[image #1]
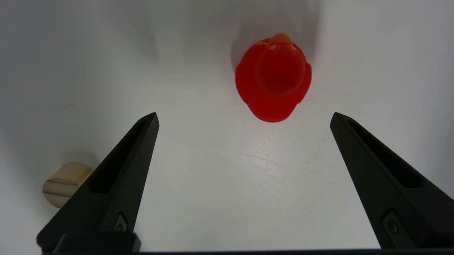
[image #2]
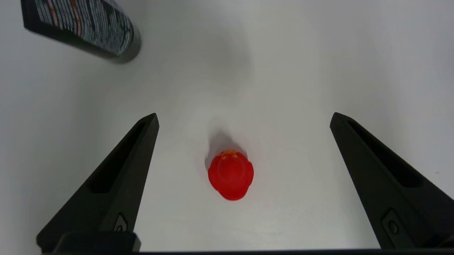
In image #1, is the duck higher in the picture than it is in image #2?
yes
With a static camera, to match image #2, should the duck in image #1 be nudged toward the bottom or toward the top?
toward the bottom
